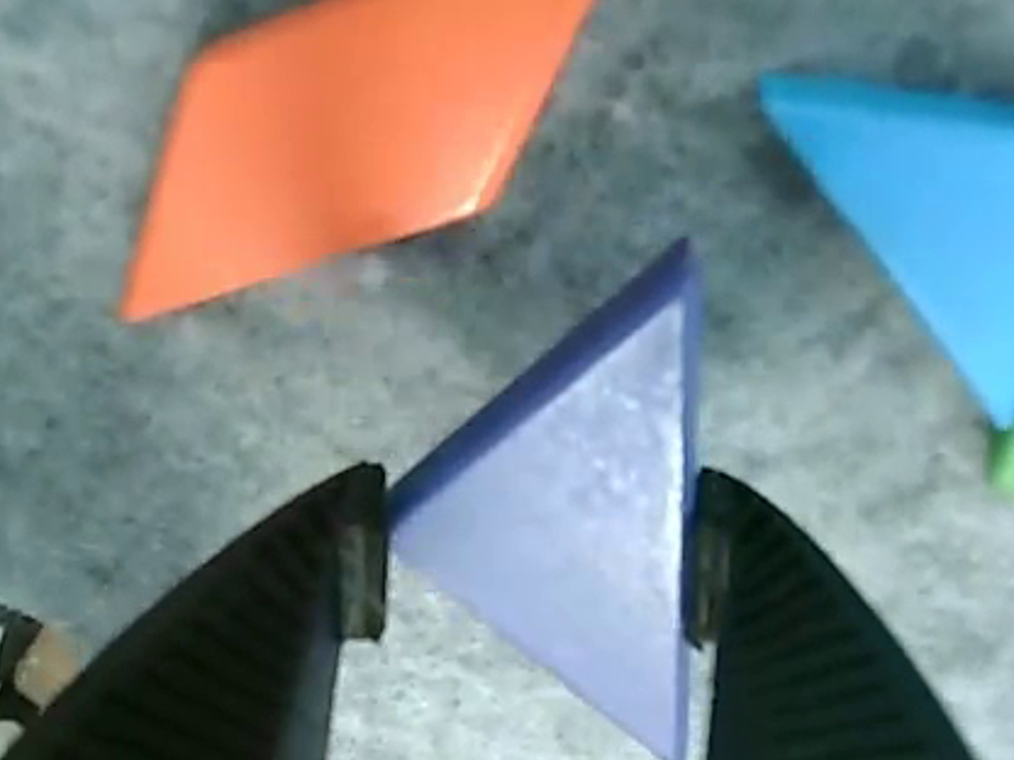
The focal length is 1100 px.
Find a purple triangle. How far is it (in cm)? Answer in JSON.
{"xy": [571, 495], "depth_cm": 11.1}
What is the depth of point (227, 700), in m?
0.09
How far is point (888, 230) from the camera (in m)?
0.11
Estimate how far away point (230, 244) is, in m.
0.12
